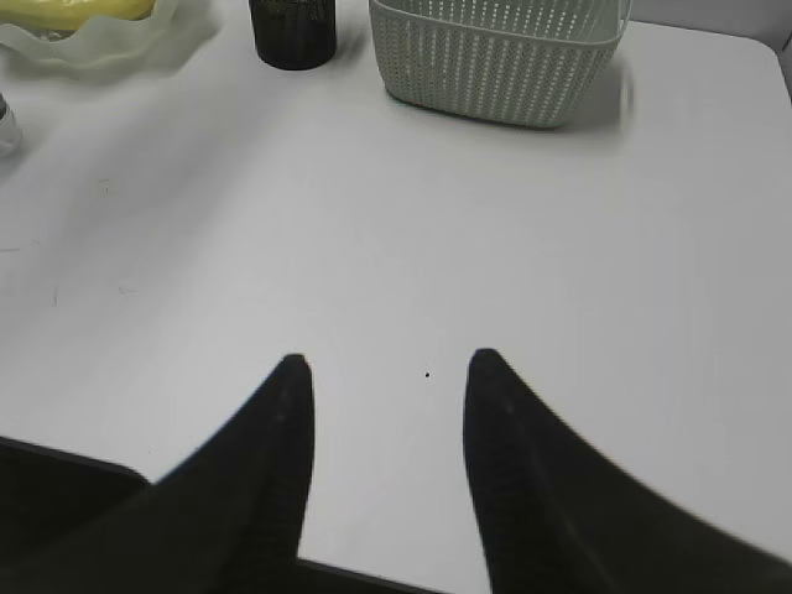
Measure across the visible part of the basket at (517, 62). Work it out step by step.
Real size ≈ 17.8 cm
Edge pixels: (378, 63), (605, 63)
Apparent size = 605 - 378 = 227 px
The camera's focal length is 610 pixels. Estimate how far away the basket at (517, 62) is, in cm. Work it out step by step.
Depth = focal length * real size / apparent size = 610 * 17.8 / 227 = 47.8 cm
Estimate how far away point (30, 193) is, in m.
0.448
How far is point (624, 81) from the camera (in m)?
0.555
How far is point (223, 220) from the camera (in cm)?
43.7
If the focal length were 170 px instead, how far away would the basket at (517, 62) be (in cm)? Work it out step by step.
Depth = focal length * real size / apparent size = 170 * 17.8 / 227 = 13.3 cm
